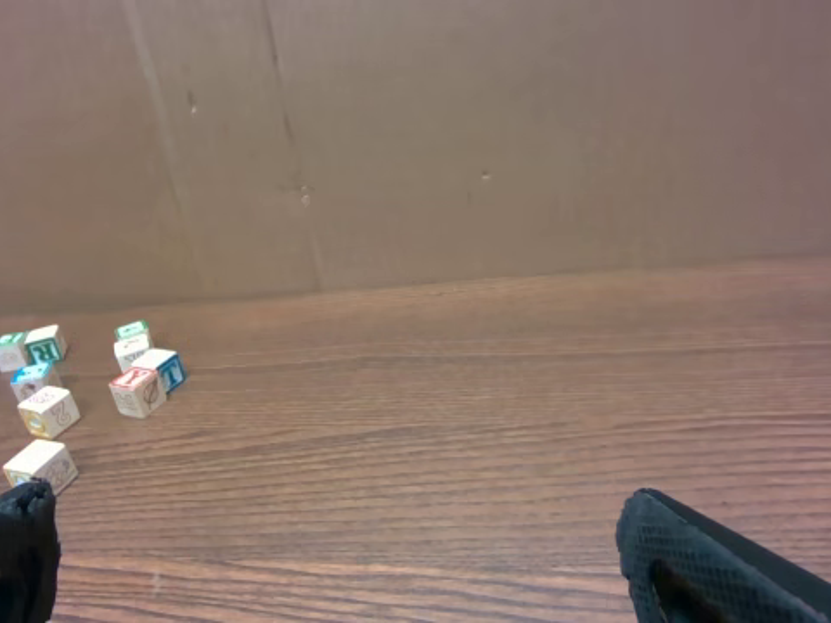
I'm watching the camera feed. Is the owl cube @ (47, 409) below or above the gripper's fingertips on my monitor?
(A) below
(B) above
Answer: B
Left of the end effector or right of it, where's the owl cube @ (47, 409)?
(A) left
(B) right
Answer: A
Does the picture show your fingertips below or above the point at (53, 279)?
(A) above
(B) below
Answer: B
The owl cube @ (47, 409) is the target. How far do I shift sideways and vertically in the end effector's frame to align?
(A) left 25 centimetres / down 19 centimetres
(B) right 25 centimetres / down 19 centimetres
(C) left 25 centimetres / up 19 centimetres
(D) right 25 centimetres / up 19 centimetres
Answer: A
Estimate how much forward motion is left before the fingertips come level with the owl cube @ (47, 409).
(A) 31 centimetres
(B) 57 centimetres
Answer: A
